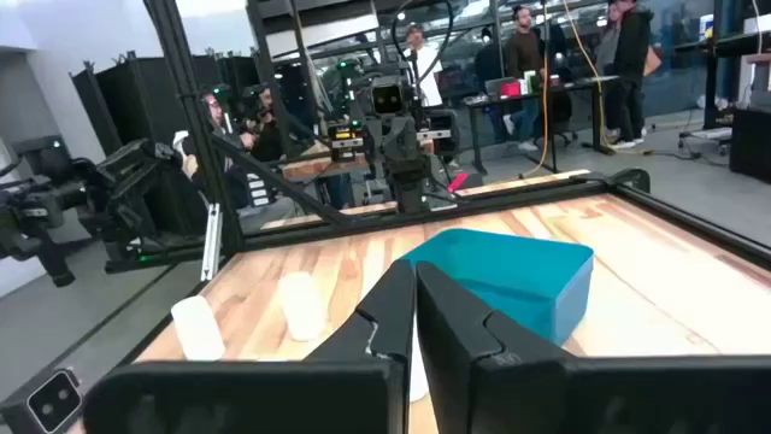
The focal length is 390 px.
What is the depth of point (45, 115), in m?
3.810
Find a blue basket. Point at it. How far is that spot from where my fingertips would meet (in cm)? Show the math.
Where the fingertips would meet: at (421, 281), depth ≈ 10.9 cm
Blue basket: at (525, 273), depth ≈ 45.6 cm
Forward = object depth - fingertip depth = 45.6 - 10.9 = 34.7 cm
Right of the fingertips ≈ 15.5 cm
Down from the fingertips ≈ 4.9 cm
Straight-line distance = √(forward² + right² + down²) = √(34.7² + 15.5² + 4.9²) = 38.3 cm
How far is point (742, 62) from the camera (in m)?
3.613
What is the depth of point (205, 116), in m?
0.698
